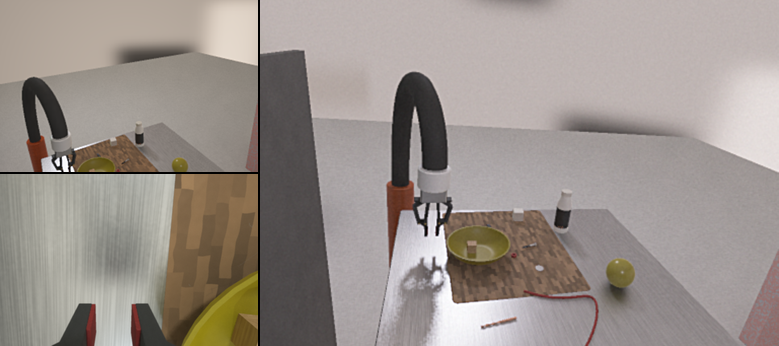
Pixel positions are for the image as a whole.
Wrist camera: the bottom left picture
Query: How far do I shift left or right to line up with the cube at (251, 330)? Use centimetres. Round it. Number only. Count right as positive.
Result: 9
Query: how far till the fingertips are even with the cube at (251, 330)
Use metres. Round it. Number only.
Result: 0.02
